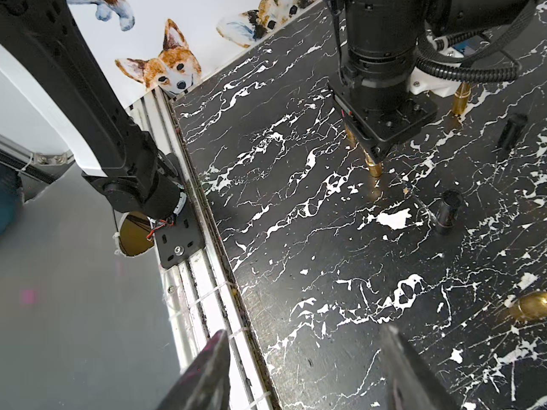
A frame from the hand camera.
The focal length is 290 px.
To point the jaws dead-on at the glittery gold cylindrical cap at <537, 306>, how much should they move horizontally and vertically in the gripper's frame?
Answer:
right: 7.5 in, down: 4.2 in
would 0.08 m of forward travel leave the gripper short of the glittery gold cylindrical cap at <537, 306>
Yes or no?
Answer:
yes
